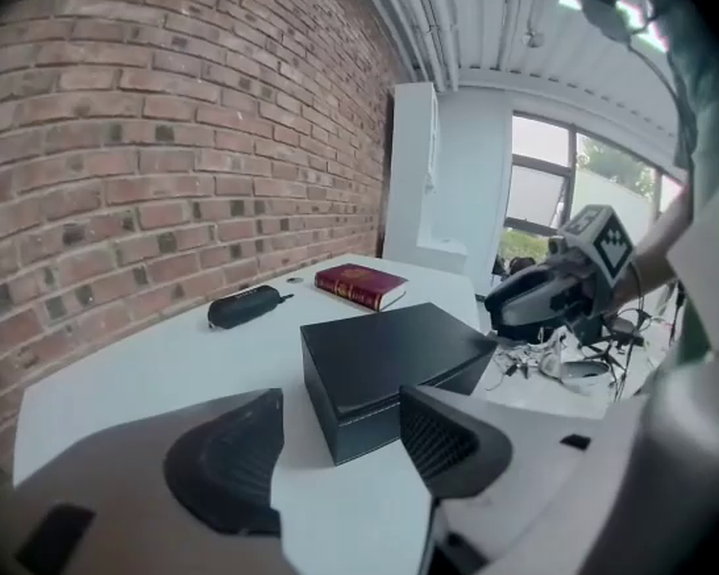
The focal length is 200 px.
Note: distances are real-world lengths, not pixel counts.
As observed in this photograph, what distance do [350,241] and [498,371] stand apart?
1.440 metres

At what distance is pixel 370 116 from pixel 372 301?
1164mm

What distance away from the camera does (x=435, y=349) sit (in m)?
0.198

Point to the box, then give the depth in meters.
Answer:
[389, 354], 0.186 meters

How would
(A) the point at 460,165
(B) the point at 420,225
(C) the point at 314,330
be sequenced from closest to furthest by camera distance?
(C) the point at 314,330
(B) the point at 420,225
(A) the point at 460,165

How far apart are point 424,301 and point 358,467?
0.448 m

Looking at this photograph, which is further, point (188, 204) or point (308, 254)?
point (308, 254)

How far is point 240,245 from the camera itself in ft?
1.594

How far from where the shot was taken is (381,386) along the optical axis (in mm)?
149

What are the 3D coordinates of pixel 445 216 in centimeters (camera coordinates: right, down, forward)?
(104.0, -84.6, 222.7)

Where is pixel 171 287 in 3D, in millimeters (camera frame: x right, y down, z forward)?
(-419, 0, 332)

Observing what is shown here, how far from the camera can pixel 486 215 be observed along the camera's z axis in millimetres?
2075

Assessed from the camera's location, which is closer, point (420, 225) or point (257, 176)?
point (257, 176)

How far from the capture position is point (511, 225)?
221.9cm

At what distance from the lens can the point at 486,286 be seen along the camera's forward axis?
2362mm

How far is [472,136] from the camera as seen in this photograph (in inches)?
70.35

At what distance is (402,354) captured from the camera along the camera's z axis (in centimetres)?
18.7

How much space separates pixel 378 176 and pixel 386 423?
141.8 cm
